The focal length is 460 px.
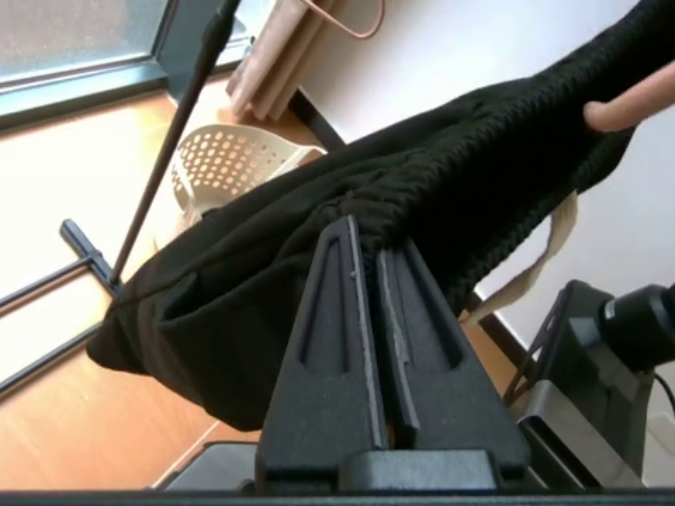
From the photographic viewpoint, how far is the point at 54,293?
3.399 feet

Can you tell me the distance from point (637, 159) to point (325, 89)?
0.964 m

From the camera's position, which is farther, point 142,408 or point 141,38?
point 141,38

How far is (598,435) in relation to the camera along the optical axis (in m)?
0.452

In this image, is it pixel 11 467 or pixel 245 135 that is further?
pixel 245 135

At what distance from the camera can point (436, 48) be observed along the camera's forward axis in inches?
51.43

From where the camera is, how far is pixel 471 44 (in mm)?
1253

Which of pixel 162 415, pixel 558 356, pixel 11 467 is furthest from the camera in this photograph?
pixel 162 415

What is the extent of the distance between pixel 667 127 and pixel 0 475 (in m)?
1.675

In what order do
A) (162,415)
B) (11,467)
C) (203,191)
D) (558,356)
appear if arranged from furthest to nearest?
(203,191) > (162,415) > (11,467) > (558,356)

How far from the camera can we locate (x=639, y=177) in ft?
4.076

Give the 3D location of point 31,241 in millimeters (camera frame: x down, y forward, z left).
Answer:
(-28, 1063, 724)

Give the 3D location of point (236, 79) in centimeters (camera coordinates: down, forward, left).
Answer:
(-61.4, 160.5, 35.5)

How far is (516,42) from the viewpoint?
3.919 ft

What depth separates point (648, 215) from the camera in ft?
4.149

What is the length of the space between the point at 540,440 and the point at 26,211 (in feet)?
3.897

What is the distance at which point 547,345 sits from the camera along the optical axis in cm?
50.4

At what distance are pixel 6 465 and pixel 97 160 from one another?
78.4cm

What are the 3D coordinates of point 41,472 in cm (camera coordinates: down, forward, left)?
(43.1, 87.4, 57.9)

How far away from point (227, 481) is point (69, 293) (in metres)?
0.582

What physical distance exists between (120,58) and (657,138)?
1548 millimetres

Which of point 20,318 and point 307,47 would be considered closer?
point 20,318

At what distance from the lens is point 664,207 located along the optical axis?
1232 mm
